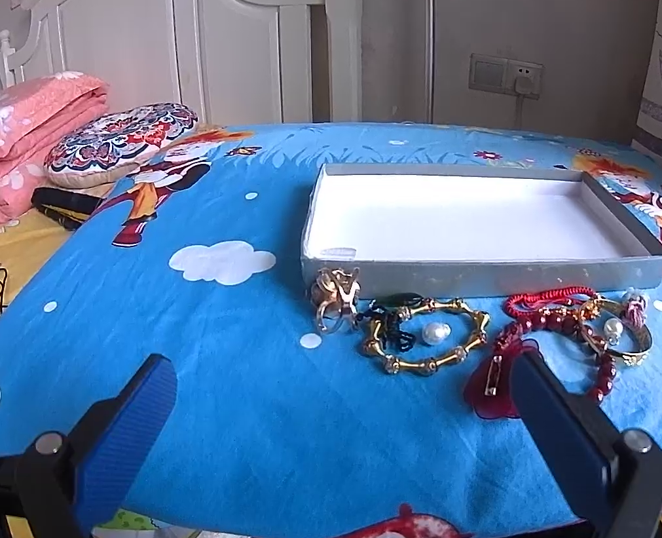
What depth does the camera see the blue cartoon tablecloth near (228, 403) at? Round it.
~21 cm
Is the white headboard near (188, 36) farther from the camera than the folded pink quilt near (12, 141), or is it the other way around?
the white headboard
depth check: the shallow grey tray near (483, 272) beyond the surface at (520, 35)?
nope
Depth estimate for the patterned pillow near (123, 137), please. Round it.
~71 cm
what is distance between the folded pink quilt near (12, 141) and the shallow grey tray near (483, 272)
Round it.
~110 cm
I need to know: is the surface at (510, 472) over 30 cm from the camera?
nope
